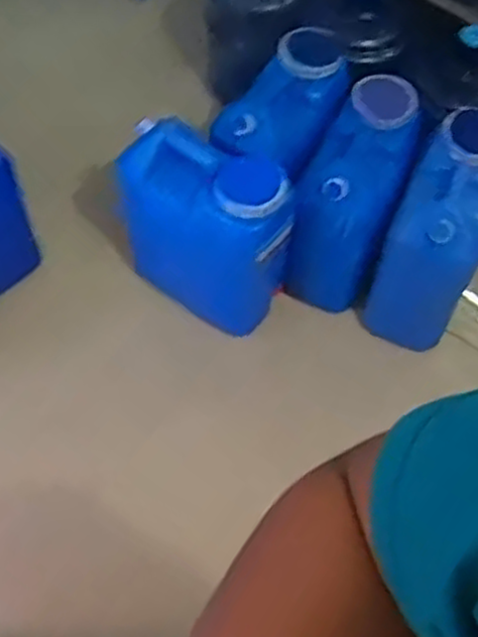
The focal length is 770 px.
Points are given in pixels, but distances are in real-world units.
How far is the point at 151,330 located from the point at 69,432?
24.7cm

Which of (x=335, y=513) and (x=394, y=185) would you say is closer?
(x=335, y=513)

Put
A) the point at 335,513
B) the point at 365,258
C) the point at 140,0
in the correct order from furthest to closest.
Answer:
the point at 140,0 > the point at 365,258 > the point at 335,513

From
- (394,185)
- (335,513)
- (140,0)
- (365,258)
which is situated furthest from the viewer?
(140,0)

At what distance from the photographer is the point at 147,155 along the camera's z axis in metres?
1.476

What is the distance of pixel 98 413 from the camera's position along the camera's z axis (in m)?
1.515

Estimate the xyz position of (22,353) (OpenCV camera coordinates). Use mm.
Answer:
(-415, 64, 1530)

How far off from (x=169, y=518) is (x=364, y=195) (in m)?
0.708

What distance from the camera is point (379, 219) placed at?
4.796ft

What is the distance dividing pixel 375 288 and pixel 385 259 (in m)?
0.086

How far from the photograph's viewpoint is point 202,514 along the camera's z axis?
4.900 ft

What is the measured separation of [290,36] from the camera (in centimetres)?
149.1

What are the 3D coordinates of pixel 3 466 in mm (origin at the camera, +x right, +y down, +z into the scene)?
(-444, 276, 1525)

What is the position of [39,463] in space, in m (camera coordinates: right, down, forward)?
(-0.376, 0.271, 1.524)

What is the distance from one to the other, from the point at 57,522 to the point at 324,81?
990 mm

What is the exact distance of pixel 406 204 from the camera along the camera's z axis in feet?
4.629

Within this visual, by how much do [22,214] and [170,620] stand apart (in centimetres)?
80.9

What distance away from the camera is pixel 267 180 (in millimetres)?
1301

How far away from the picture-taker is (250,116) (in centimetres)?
144.0

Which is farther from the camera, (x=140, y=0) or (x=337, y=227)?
(x=140, y=0)

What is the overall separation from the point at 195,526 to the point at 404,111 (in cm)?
87.2

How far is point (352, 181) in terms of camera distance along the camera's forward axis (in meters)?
1.396

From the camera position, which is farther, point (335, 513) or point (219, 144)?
point (219, 144)
